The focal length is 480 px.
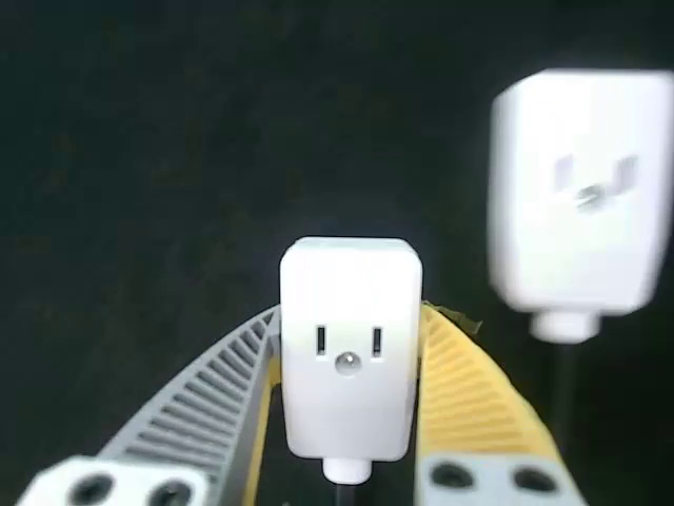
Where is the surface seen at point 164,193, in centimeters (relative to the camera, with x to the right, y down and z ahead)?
(-4.0, -1.3, 12.1)

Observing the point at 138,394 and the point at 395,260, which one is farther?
the point at 138,394

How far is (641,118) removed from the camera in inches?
3.56

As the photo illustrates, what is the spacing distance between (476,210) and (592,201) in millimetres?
27

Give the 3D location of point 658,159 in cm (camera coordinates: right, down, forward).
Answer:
(6.3, -1.7, 9.1)

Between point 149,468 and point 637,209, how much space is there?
0.099 metres

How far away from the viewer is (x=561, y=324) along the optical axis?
4.16 inches

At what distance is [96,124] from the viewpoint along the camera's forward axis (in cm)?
12.0

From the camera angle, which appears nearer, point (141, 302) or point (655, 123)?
point (655, 123)

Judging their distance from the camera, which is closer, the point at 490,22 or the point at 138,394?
the point at 490,22

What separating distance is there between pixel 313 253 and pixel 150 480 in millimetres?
52

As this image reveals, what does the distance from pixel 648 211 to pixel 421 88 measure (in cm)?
5.4

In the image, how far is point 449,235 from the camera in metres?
0.117

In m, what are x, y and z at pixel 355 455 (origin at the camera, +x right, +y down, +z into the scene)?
(0.007, 0.047, 0.108)

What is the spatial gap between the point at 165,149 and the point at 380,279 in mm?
63

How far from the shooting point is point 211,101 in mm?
117

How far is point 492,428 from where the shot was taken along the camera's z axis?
0.281 ft

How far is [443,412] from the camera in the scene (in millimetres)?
91

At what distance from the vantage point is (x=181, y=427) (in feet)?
0.279

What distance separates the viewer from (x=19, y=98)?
121 mm
